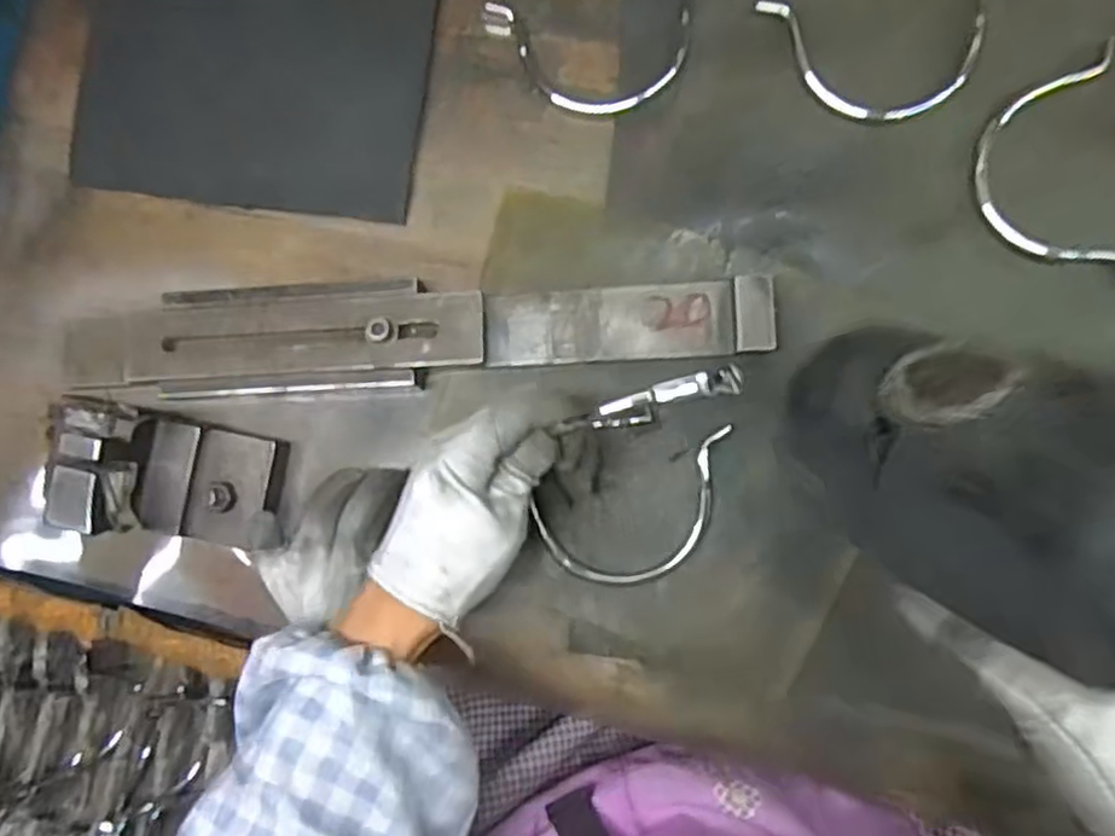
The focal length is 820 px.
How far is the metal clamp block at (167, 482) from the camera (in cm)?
42.9
